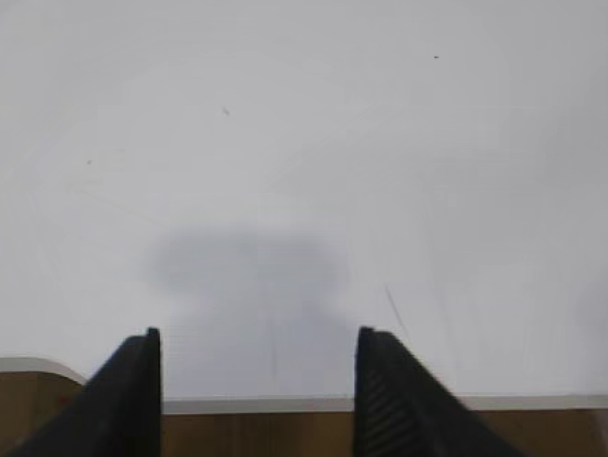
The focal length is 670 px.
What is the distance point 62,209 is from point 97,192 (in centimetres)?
2.2

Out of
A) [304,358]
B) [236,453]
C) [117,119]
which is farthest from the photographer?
[236,453]

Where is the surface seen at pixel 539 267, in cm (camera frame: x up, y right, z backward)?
(-2.1, 12.8, -38.0)

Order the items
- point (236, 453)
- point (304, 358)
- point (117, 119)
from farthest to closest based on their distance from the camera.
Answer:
point (236, 453) > point (117, 119) > point (304, 358)

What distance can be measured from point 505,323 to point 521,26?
0.255 meters

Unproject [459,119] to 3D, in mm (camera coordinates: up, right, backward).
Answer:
(71, 101, -449)

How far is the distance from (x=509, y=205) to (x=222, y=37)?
236 mm

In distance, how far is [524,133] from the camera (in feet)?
1.453

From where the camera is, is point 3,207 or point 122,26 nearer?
point 3,207

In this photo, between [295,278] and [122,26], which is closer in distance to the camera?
[295,278]

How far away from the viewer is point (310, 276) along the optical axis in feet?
1.211

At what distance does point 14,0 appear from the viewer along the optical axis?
0.517 meters

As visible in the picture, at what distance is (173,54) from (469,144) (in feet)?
0.706

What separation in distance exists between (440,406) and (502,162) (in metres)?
0.356

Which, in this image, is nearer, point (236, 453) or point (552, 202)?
point (552, 202)

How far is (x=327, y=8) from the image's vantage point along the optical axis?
1.699 feet

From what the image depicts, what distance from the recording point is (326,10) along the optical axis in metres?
0.517

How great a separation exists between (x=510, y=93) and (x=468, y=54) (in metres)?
0.046

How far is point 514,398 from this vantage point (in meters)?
0.334

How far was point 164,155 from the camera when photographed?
1.381 ft

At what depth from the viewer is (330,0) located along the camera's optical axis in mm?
525

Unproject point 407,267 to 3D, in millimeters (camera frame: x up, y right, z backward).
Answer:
(-21, 57, -376)

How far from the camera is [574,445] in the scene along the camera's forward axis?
121.6 centimetres
